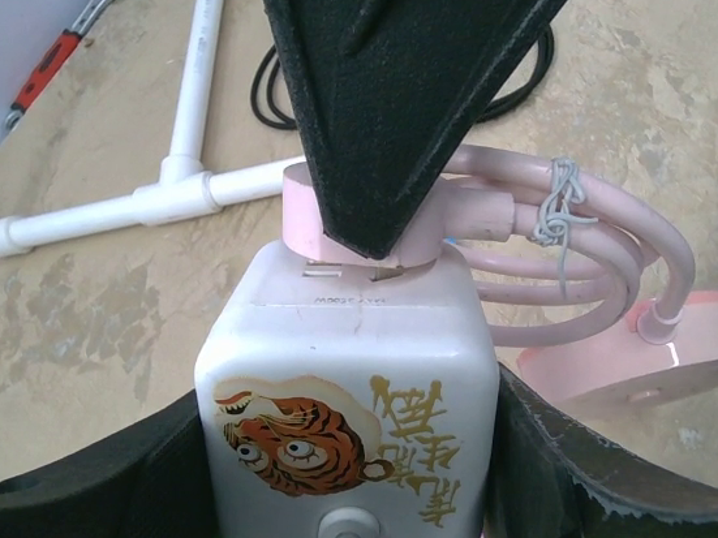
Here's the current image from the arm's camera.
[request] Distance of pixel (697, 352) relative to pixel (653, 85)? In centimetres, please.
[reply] 26.5
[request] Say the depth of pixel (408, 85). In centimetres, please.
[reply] 9.1
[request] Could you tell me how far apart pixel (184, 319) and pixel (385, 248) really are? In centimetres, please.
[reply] 36.1
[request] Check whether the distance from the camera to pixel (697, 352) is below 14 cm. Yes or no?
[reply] No
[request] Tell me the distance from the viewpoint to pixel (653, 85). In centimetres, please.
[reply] 39.3
